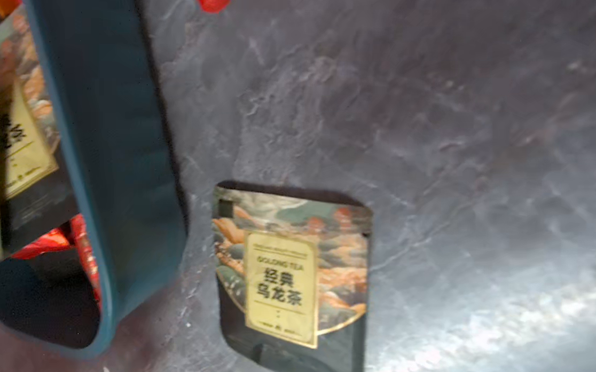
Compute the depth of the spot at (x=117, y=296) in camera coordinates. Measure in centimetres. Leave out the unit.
13.7
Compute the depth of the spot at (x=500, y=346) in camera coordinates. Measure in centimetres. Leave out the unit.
14.3
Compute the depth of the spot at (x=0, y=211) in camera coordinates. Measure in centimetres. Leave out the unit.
14.6
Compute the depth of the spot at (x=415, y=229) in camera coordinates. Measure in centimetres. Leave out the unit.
14.6
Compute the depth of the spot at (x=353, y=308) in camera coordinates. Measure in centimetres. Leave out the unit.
16.0
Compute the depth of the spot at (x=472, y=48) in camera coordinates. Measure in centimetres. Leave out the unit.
12.7
